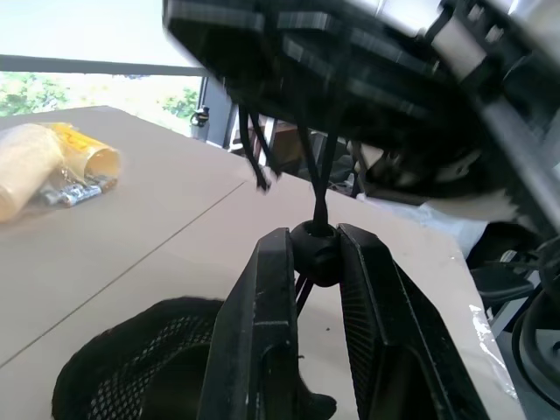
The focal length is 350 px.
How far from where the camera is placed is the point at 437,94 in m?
0.084

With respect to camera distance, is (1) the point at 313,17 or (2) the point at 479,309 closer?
(1) the point at 313,17

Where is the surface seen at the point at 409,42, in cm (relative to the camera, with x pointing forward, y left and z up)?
(8.3, -3.1, 4.1)

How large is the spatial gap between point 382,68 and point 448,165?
0.040 meters

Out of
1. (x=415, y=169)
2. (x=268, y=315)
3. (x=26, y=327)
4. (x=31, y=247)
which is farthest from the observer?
(x=31, y=247)

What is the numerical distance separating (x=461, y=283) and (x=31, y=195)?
1.690 ft

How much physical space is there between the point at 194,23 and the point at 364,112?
0.143ft

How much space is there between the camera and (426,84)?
0.272ft

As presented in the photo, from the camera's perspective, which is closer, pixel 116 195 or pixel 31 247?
pixel 31 247

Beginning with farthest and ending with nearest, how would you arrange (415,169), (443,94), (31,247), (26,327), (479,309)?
(479,309) > (31,247) > (26,327) > (415,169) > (443,94)

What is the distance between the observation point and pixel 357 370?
68 millimetres

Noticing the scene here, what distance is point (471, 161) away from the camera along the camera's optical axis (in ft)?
0.318

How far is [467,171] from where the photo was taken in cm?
10.0

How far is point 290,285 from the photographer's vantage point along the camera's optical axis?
0.070 meters

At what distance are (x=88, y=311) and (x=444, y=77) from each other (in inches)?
11.21

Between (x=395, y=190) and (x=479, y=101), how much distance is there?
4.3 cm

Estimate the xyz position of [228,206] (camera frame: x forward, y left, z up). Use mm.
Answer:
(472, 69, 6)

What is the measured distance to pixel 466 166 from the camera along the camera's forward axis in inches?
3.90

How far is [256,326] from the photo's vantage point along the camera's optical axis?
0.201ft

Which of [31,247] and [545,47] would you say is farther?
[31,247]

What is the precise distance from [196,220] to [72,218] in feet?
0.431

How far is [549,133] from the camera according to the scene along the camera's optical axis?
0.081m

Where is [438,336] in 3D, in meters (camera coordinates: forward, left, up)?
(0.062, -0.029, -0.022)
